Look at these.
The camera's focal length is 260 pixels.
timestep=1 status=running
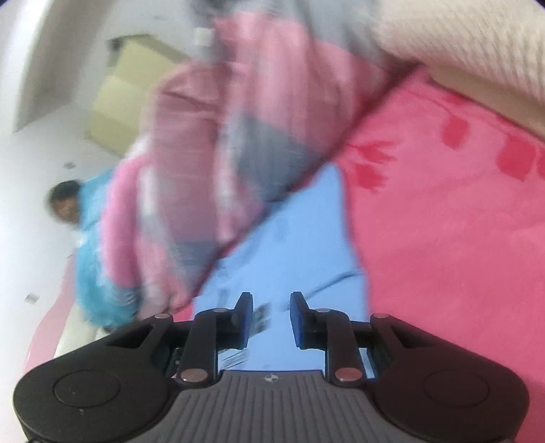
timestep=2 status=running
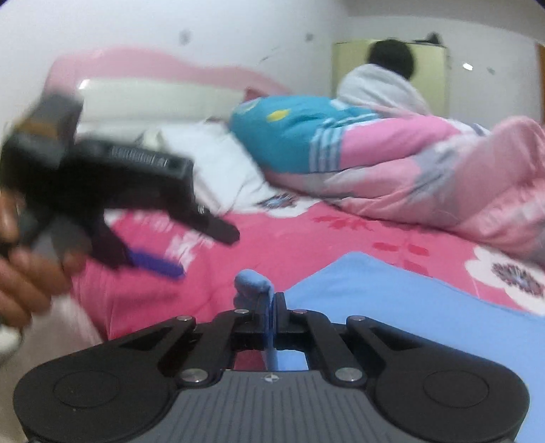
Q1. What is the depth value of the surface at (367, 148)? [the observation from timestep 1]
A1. 0.339 m

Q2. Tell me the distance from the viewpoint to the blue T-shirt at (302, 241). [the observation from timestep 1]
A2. 0.352 m

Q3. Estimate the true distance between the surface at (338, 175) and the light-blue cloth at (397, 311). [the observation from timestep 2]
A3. 0.458 m

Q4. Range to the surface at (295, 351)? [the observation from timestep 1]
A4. 0.258 m

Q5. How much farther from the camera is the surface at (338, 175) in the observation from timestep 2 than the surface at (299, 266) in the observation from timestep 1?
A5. 0.306 m

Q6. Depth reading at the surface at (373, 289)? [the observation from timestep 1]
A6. 0.226 m

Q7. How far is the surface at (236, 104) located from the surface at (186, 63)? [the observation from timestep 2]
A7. 0.361 m

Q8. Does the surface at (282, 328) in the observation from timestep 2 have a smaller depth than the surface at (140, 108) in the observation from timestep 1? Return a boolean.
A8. true

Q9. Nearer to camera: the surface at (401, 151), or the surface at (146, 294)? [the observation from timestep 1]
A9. the surface at (401, 151)

